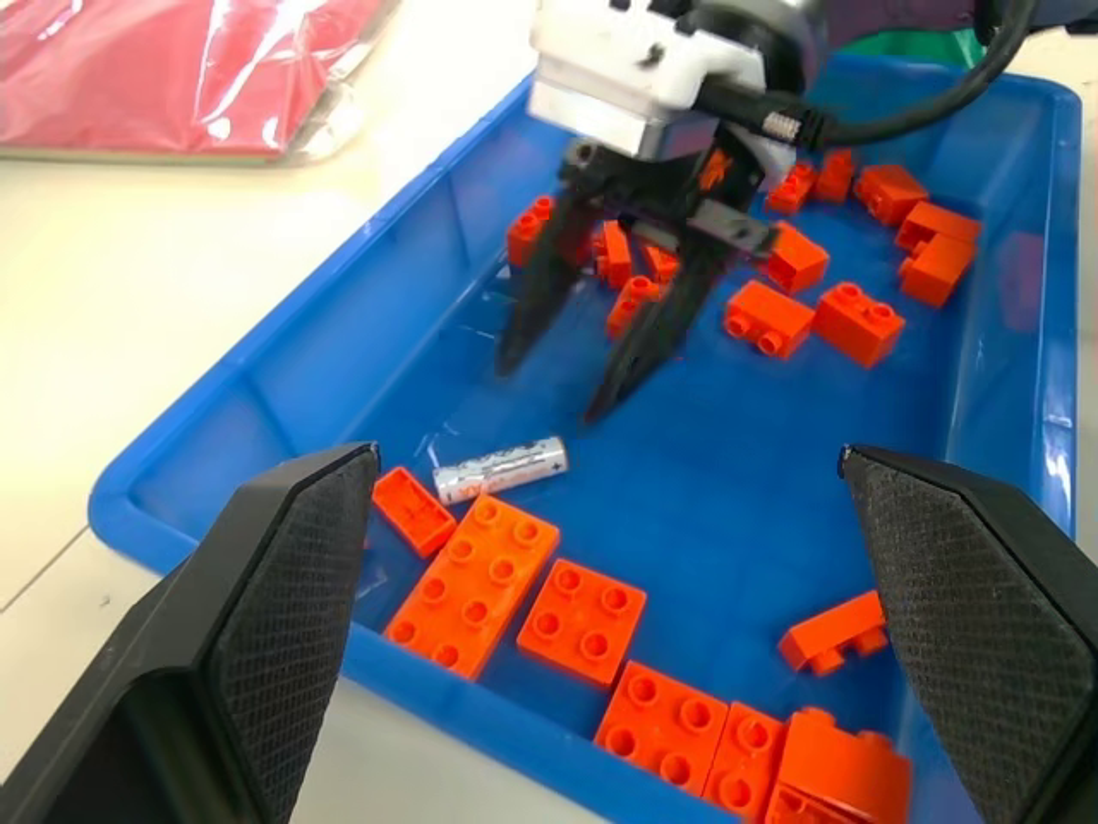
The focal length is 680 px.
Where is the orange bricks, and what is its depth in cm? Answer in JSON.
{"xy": [474, 587], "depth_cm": 20.5}
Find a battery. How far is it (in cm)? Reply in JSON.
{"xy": [500, 466], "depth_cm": 23.4}
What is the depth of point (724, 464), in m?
0.243
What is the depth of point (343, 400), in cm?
25.2
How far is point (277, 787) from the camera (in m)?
0.066
